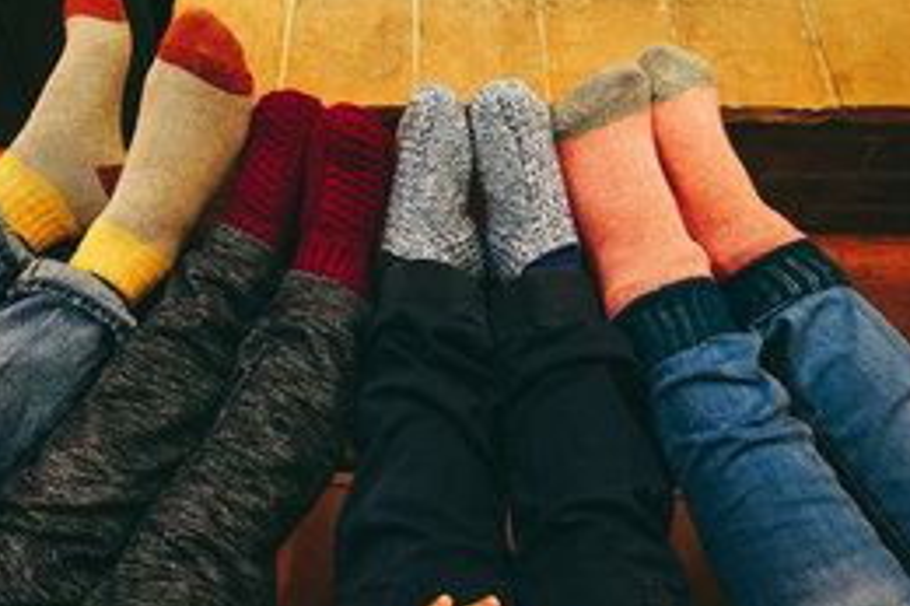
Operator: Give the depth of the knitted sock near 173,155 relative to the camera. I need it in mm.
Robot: It's roughly 846 millimetres from the lens.
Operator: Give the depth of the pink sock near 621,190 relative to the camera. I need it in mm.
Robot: It's roughly 828 millimetres from the lens.
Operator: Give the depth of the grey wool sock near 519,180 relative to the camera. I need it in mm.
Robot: It's roughly 847 millimetres from the lens.
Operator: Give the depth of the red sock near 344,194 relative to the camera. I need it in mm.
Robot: It's roughly 829 millimetres from the lens.
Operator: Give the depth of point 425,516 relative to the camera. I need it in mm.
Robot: It's roughly 653 millimetres from the lens.
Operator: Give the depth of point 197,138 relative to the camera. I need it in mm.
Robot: It's roughly 866 millimetres from the lens.
